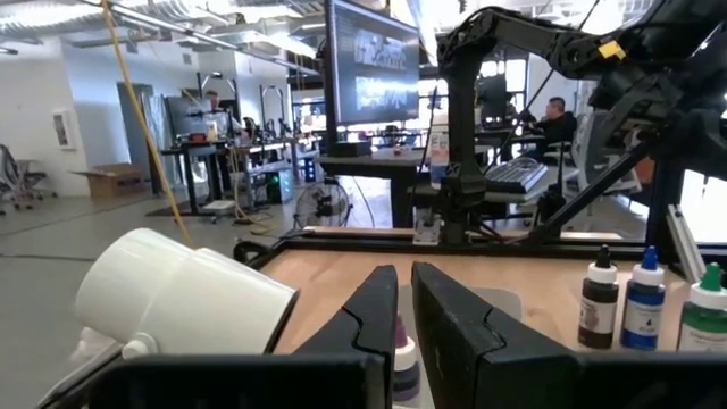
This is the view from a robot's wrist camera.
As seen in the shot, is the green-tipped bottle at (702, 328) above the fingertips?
no

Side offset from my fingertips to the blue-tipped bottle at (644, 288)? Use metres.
right 0.291 metres

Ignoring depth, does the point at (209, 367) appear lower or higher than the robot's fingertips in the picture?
lower

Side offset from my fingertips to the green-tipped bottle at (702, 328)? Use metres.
right 0.308 metres

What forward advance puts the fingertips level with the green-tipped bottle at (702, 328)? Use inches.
about 7.5 inches

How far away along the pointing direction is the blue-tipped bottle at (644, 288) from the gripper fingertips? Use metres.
about 0.247 metres

